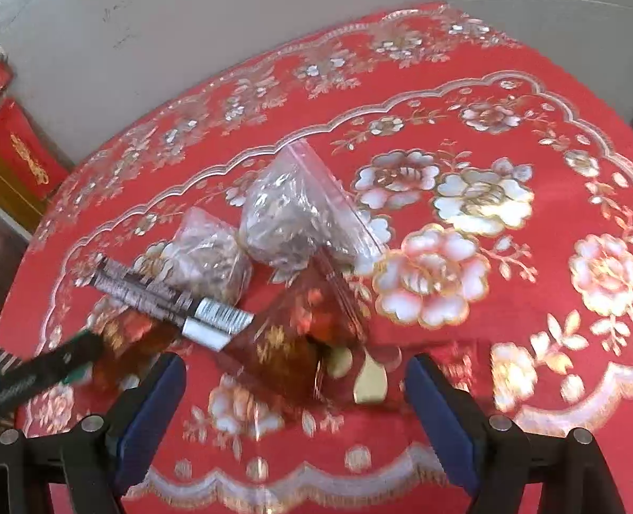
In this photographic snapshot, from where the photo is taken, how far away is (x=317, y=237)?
0.560 ft

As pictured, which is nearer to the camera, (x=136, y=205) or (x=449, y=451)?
(x=449, y=451)

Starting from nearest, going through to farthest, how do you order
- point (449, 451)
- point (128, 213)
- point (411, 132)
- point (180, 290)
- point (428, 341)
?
point (449, 451) < point (428, 341) < point (180, 290) < point (411, 132) < point (128, 213)

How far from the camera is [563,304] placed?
4.95 inches

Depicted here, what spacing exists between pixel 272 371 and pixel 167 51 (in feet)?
1.854

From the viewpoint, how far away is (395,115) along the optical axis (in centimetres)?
24.8

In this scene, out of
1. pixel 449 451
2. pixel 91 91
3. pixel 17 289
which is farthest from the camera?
pixel 91 91

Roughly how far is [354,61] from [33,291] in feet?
1.717

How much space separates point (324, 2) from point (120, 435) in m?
0.589

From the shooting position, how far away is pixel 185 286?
0.186 metres

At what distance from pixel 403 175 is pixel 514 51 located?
245mm

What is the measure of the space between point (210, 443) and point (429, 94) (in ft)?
1.008

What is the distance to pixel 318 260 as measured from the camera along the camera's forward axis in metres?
0.153

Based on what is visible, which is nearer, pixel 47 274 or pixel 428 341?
pixel 428 341

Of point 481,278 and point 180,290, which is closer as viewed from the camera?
point 481,278

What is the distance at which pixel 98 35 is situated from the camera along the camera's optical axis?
1.248 ft

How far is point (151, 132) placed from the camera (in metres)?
0.443

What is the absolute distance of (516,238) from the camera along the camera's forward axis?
0.154 meters

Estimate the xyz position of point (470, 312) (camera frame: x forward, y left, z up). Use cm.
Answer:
(14.4, -7.5, -2.6)

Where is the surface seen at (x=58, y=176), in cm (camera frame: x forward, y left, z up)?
(55.8, 58.5, 19.3)

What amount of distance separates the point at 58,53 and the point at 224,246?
0.601 meters

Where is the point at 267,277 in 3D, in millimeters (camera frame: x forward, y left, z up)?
(197, 30, -13)

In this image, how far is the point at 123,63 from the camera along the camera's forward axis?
1.439 feet
